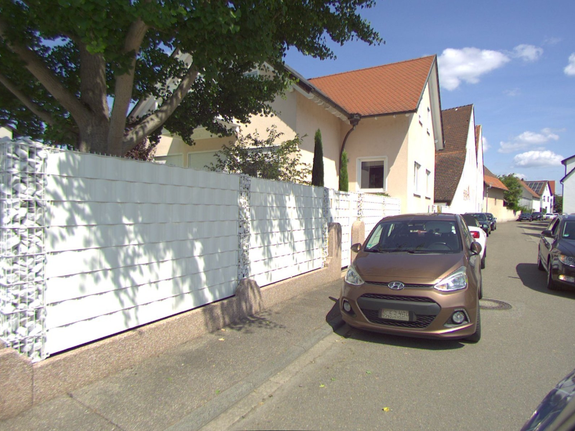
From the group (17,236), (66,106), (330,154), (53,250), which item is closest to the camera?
(17,236)

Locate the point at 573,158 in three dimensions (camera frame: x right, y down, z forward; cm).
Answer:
(3246, -619, 4127)

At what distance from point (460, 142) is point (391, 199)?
70.0ft

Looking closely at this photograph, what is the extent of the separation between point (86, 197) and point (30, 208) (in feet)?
1.54

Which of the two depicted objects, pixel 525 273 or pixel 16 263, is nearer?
pixel 16 263

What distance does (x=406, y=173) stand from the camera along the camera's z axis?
45.7ft

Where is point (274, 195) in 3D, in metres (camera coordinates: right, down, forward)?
(-0.22, -0.31, 5.75)

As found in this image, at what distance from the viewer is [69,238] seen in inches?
118

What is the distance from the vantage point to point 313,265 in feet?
23.3

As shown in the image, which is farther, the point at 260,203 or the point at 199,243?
the point at 260,203

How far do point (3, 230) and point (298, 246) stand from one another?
4607 millimetres

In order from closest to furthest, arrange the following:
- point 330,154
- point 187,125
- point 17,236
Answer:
point 17,236, point 187,125, point 330,154

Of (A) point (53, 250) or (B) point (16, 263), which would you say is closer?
(B) point (16, 263)

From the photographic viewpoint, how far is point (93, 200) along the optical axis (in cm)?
315

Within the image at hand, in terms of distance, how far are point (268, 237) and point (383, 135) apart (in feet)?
33.5

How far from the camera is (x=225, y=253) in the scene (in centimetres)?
475

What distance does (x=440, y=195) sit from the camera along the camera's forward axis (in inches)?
969

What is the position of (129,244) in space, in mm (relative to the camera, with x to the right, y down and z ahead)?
(-1560, 269, 3479)

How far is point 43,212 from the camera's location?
2.74 meters

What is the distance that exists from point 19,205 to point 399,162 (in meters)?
13.2

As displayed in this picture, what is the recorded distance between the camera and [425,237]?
22.4 feet

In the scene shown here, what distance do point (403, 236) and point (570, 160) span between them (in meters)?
46.2

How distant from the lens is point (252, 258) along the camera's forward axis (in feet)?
17.3
